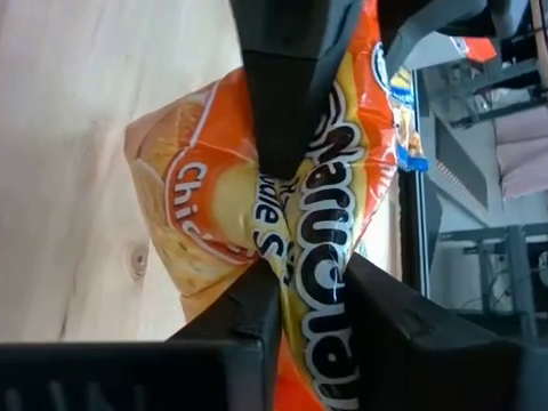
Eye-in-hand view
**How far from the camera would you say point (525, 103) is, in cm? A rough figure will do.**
300 cm

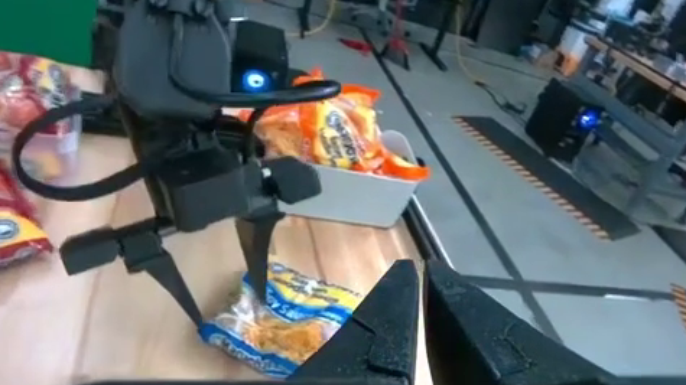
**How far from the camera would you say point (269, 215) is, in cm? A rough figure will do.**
37 cm

